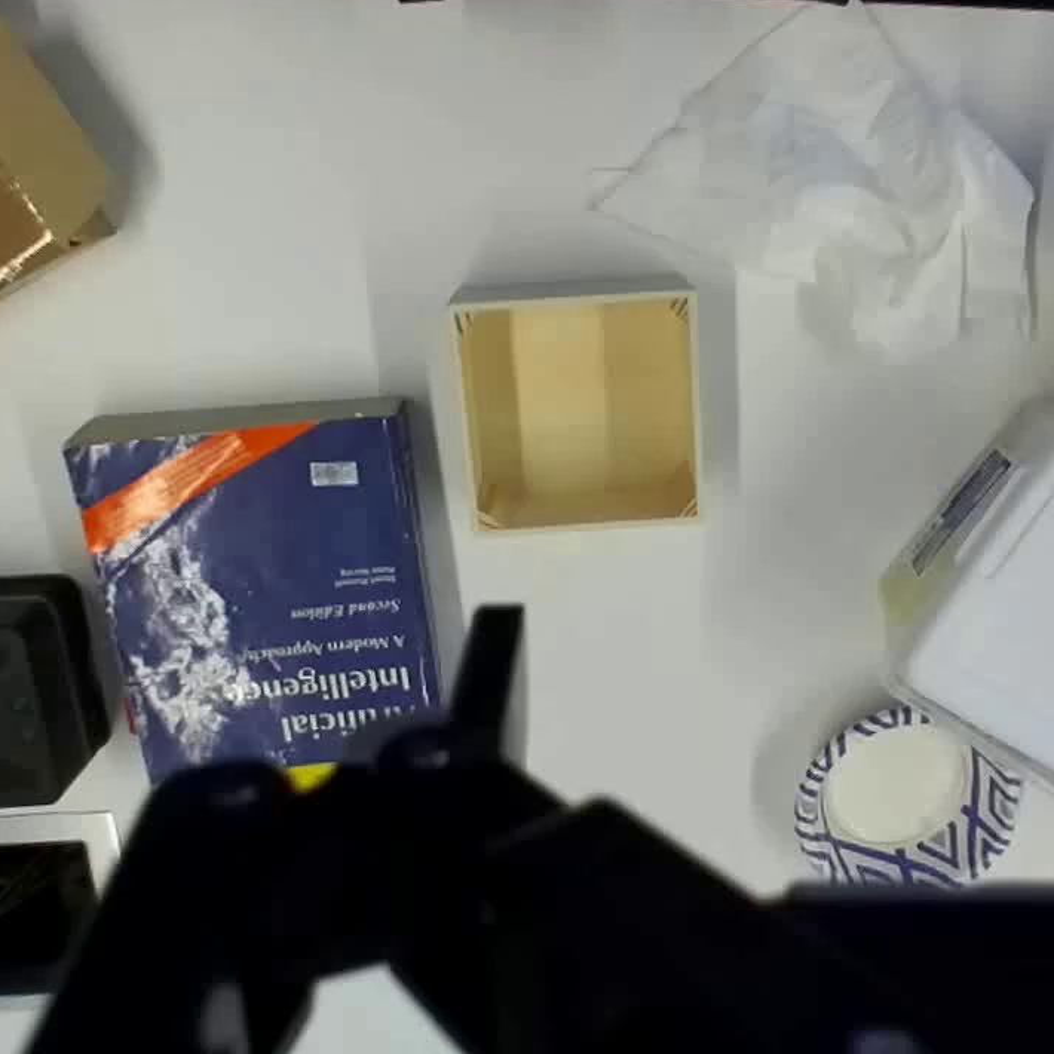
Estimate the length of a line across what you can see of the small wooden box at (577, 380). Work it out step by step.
Actual span ~ 13.9 cm
Endpoints: (571, 282), (587, 525)
Apparent span = sqrt((587 - 571)**2 + (525 - 282)**2) = 244 px
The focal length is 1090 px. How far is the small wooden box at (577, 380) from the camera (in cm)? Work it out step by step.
Distance = focal length * actual span / apparent span = 1090 * 13.9 / 244 = 62.1 cm
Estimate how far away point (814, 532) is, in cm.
68.7
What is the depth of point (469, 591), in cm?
69.0
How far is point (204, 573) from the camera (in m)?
0.625
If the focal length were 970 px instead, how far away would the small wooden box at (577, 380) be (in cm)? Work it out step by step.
Distance = focal length * actual span / apparent span = 970 * 13.9 / 244 = 55.3 cm
